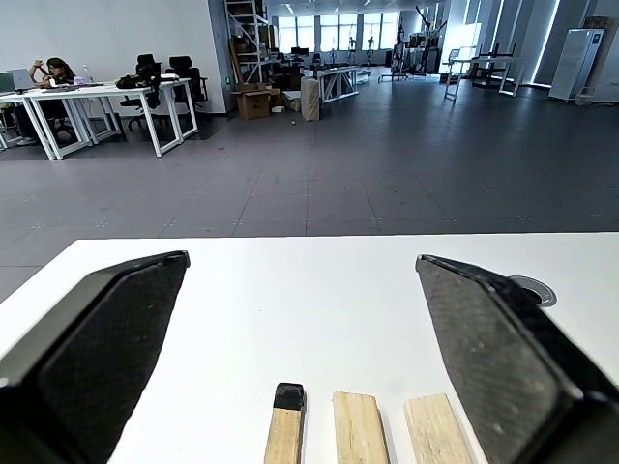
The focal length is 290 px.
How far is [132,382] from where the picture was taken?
0.067 m

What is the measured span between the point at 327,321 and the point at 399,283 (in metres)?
0.119

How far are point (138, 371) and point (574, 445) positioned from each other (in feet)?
0.279

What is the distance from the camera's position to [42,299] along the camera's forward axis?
15.14 inches

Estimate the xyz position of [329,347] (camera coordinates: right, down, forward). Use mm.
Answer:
(20, 108, 316)

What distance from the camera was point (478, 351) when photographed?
6.5cm

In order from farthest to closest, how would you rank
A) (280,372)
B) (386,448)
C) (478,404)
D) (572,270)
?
1. (572,270)
2. (280,372)
3. (386,448)
4. (478,404)

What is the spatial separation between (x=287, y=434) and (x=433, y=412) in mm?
119

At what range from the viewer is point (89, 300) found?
5.9 cm

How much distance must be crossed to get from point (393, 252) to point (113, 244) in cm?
46.1

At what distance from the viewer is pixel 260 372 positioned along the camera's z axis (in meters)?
0.293

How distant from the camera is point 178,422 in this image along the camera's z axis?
0.256 metres

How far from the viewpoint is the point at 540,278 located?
395 millimetres

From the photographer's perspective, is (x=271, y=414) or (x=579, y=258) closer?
(x=271, y=414)

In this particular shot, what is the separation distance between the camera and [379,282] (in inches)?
15.69

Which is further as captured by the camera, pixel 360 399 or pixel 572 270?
pixel 572 270

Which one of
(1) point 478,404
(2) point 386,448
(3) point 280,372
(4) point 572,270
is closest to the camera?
(1) point 478,404

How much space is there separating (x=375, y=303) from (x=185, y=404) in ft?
0.762

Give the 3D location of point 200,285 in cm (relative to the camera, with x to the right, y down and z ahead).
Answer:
(-15.0, 5.2, 40.2)

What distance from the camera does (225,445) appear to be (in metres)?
0.240

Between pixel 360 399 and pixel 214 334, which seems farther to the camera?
pixel 214 334

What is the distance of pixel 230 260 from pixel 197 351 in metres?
0.160

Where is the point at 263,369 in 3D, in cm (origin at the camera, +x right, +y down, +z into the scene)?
(-4.7, 12.3, 29.5)
